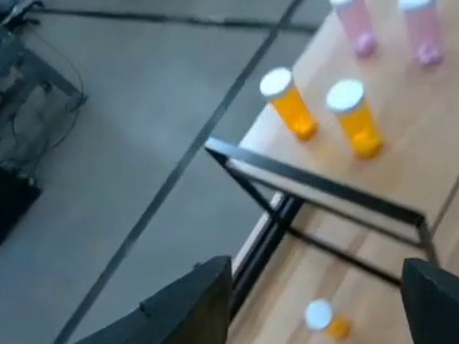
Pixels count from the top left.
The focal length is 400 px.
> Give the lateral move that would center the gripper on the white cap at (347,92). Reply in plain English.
Looks like 3.0 cm to the right.
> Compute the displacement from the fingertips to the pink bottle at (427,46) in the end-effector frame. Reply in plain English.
10.0 cm to the right, 6.7 cm up and 24.8 cm forward from the fingertips.
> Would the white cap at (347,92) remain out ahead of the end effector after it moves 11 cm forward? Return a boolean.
True
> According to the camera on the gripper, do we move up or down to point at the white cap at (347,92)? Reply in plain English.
Nudge it up.
